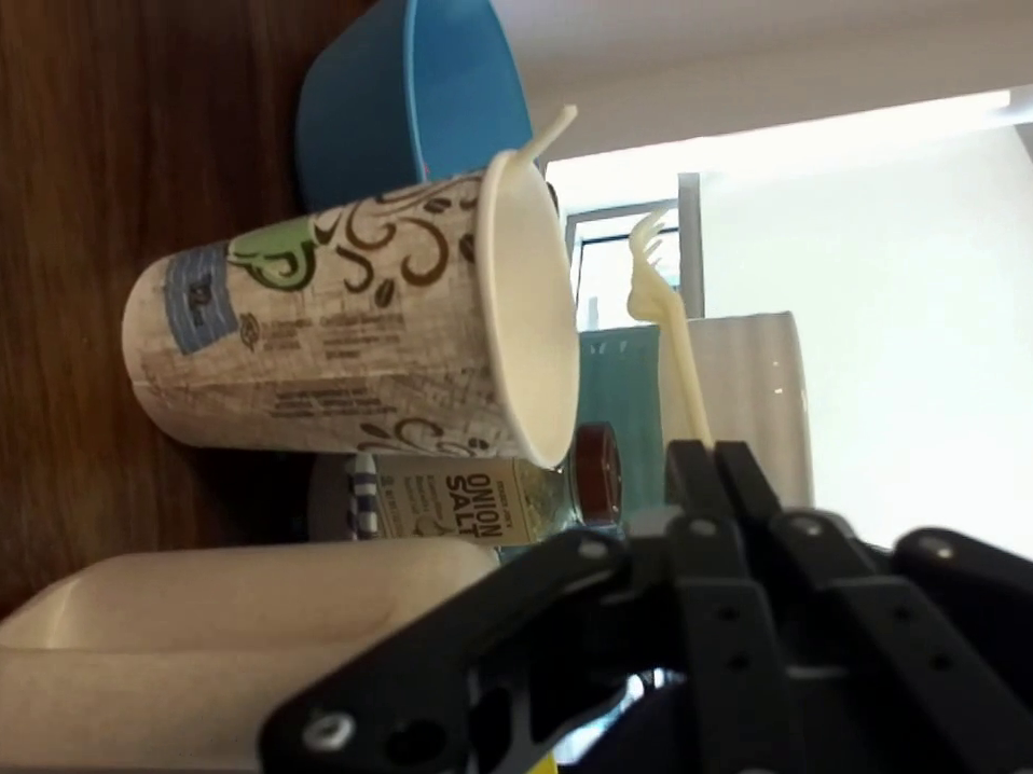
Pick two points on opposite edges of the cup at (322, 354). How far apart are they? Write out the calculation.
Actual span ≈ 13.3 cm
Endpoints: (139, 398), (572, 296)
Span in the image = sqrt((572 - 139)^2 + (398 - 296)^2) = 445 px
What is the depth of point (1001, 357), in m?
1.205
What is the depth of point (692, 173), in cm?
163.8
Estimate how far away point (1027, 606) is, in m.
0.107
